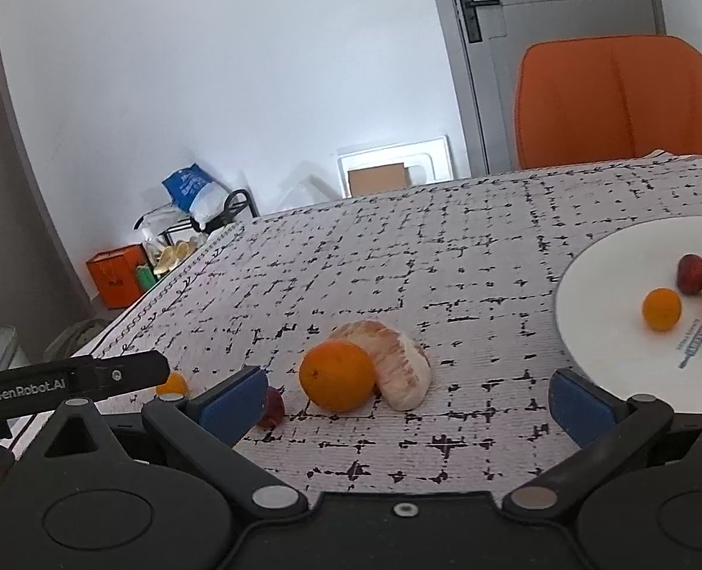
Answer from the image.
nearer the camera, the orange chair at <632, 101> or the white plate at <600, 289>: white plate
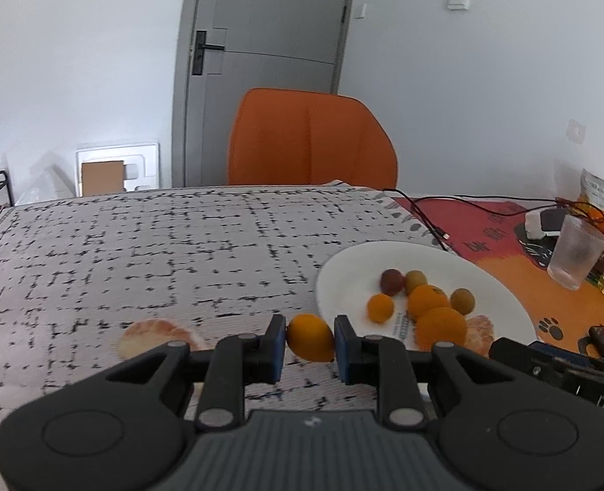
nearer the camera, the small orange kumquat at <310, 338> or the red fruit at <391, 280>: small orange kumquat
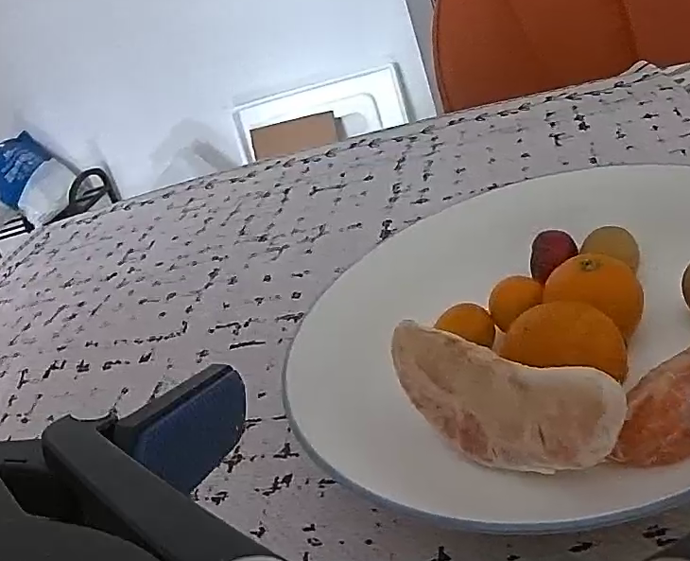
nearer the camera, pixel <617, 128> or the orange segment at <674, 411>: orange segment at <674, 411>
